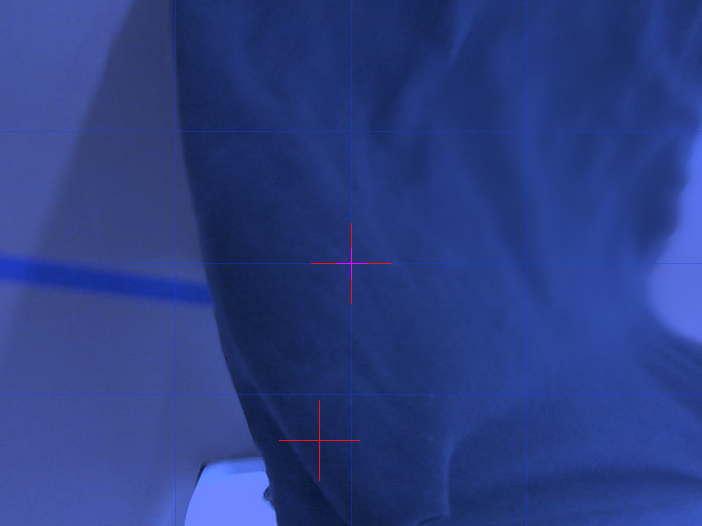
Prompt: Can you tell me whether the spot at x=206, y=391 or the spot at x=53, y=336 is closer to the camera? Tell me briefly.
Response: Pretty sure it's the spot at x=53, y=336.

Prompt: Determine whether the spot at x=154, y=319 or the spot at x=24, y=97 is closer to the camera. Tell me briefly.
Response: The spot at x=24, y=97 is closer to the camera.

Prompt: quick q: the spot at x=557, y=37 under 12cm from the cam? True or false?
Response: false

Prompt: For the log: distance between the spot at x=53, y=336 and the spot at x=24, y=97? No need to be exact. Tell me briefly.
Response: It's about 9cm.

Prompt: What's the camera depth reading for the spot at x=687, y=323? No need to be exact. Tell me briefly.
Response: It's 45cm away.

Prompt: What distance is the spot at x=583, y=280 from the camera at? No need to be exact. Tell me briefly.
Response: It's about 34cm away.

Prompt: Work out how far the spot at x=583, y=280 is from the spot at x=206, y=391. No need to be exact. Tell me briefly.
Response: I'd say 22cm.

